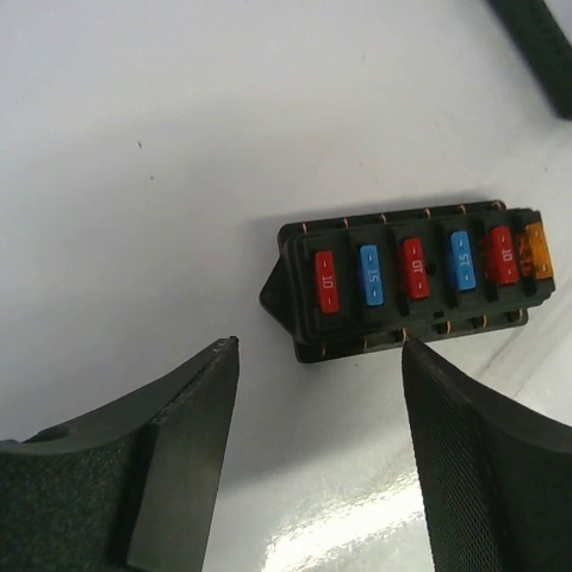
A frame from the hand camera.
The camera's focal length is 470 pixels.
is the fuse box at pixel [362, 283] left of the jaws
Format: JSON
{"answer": false}
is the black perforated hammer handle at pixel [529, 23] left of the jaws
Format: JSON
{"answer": false}
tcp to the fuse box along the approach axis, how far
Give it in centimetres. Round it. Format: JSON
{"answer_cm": 2}
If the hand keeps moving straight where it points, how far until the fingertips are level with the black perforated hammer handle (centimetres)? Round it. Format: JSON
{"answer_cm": 13}
